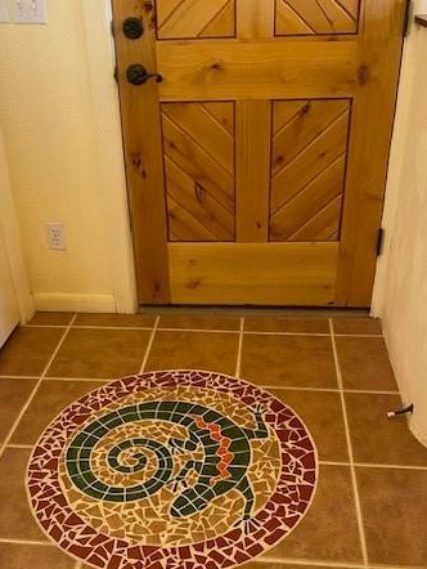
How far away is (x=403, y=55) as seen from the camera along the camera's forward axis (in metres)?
2.12

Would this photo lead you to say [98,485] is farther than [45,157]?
No

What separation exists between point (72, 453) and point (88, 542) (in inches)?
13.5

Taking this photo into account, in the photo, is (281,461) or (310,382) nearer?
(281,461)

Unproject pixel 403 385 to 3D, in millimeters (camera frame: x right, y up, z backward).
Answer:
(608, -325, -2064)

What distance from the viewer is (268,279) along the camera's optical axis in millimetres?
2502

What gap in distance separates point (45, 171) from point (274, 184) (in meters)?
0.85

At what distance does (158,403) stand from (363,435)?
64cm

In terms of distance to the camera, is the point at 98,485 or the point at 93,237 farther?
the point at 93,237

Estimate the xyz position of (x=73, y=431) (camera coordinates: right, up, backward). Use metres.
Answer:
(-0.43, -0.46, -1.94)

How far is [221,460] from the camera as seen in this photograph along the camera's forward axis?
5.94ft

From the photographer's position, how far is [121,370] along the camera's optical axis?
7.32 ft

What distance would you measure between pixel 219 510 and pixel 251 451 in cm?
25

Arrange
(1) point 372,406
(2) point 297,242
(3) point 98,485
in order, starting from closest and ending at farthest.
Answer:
1. (3) point 98,485
2. (1) point 372,406
3. (2) point 297,242

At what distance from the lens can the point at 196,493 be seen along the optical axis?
1.70 m

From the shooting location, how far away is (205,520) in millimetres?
1618

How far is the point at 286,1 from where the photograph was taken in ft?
6.80

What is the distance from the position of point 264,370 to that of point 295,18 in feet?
3.80

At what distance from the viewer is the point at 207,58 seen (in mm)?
2161

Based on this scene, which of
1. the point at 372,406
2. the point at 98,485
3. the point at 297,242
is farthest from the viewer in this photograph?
the point at 297,242

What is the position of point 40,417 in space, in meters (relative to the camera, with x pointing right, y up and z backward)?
(-0.56, -0.43, -2.01)

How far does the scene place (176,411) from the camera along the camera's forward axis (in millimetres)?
2009

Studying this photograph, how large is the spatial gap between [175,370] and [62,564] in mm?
843
